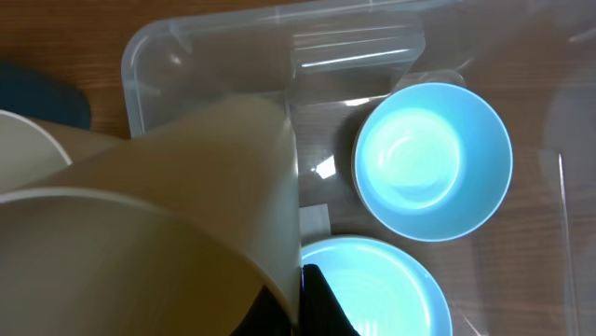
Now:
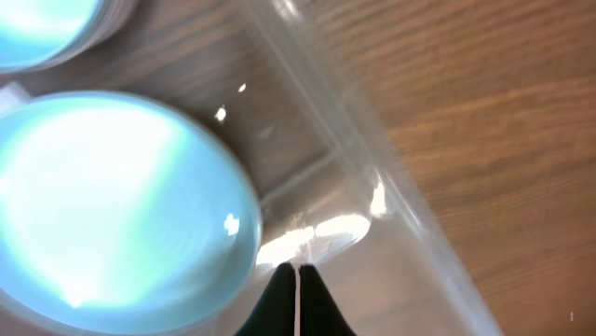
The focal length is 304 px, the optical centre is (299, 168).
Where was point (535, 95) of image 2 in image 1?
out of view
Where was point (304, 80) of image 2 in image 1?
[503, 252]
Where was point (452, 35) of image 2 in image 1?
out of view
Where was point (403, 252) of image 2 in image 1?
out of view
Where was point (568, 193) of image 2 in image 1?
out of view
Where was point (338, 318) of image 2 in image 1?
on the gripper
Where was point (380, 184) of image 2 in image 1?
out of view
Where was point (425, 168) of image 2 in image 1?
out of view
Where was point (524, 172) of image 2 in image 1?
out of view
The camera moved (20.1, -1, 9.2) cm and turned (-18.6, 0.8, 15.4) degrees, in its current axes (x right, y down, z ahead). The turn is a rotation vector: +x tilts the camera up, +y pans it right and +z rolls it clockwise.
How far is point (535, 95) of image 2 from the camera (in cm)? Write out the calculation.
Same point in image 1: out of view, so can't triangulate
Depth ~ 23.3 cm
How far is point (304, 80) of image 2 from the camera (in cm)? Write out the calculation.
Same point in image 1: (503, 252)
Lens distortion: small
With the camera's turn undone = (503, 252) rotated by (18.6, -0.8, -15.4) degrees = (497, 97)
Disparity in x = 497 - 304 = 193 px
Pixels from centre = 497 - 299 = 198 px
Depth = (focal length * move right - pixels from centre * move ahead) / disparity = (304 * 20.1 - 198 * 9.2) / 193 = (6110.4 - 1821.6) / 193 = 4288.8 / 193 = 22.2 cm
